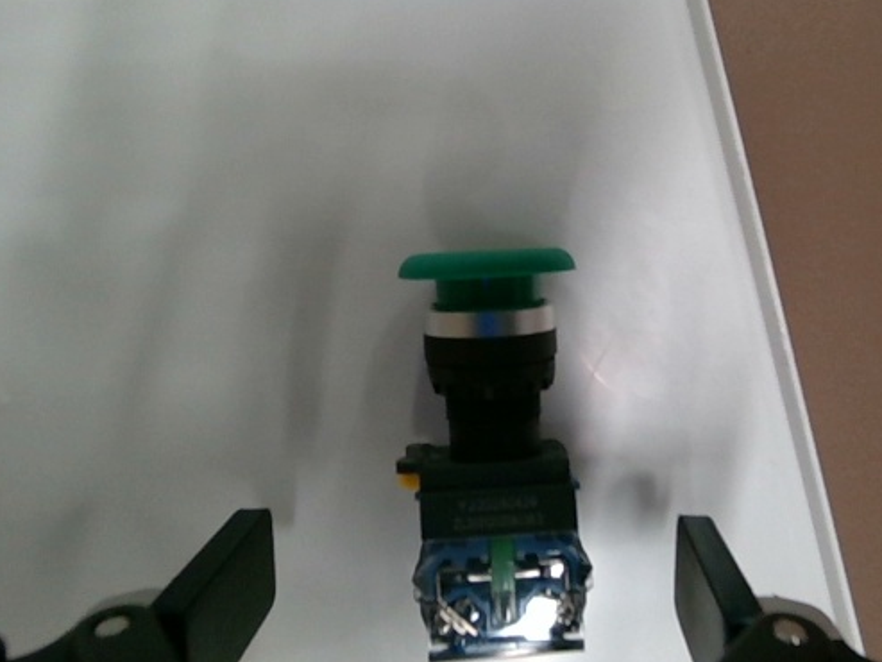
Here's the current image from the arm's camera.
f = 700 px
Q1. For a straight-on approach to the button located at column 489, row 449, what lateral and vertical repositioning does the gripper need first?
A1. right by 0.003 meters, then up by 0.024 meters

